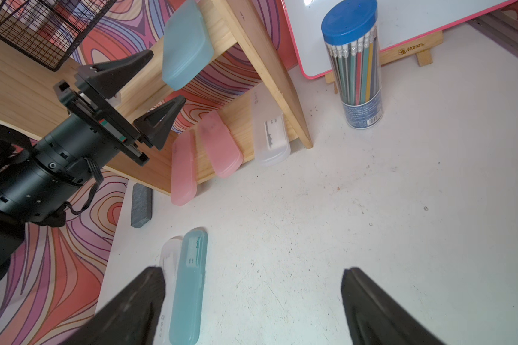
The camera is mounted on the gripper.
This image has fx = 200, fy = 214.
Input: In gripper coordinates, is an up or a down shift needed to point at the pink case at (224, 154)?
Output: down
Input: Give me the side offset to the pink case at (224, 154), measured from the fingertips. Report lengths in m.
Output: 0.078 left
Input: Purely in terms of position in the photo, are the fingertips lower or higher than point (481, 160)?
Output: lower
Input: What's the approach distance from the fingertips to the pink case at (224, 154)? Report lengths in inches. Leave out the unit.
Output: 14.8
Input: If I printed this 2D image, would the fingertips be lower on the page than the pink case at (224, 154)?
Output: yes
